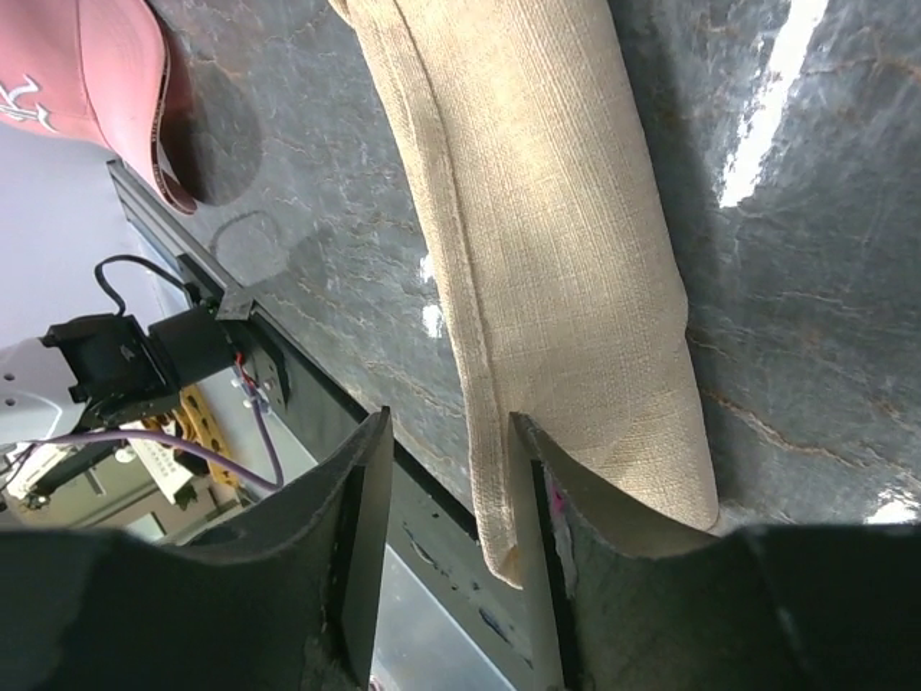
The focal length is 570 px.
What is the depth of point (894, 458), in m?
0.129
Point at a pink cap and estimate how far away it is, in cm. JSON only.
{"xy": [84, 64], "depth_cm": 36.5}
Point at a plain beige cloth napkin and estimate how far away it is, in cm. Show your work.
Pixel: (507, 94)
Endpoints: (439, 287), (664, 225)
Size in pixels = √((664 - 439)² + (287 - 225)²) = 233 px
Real size ≈ 6.1 cm
Depth = focal length × real size / size in pixels = 570 × 6.1 / 233 = 14.9 cm
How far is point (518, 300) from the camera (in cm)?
15.1
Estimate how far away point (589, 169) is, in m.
0.134
